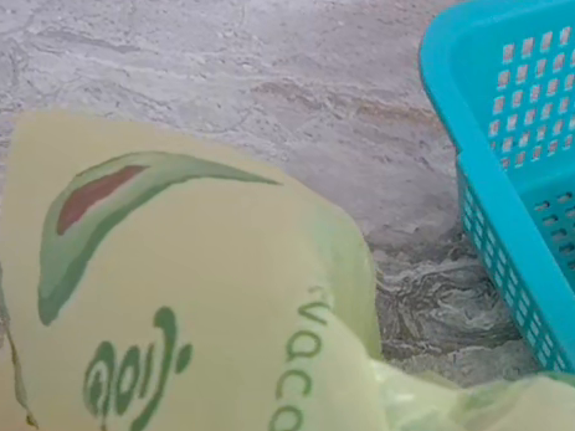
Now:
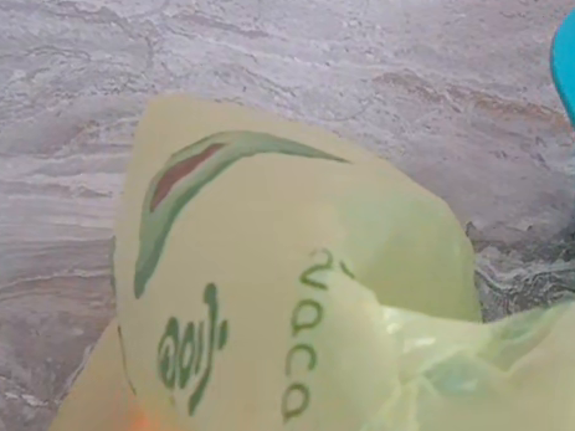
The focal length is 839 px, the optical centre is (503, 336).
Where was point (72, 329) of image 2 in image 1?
out of view
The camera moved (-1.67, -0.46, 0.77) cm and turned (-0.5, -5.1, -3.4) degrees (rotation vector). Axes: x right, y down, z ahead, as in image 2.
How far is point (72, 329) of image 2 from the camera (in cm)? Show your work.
In image 1: out of view, so can't triangulate
Depth by eye ≈ 35.3 cm
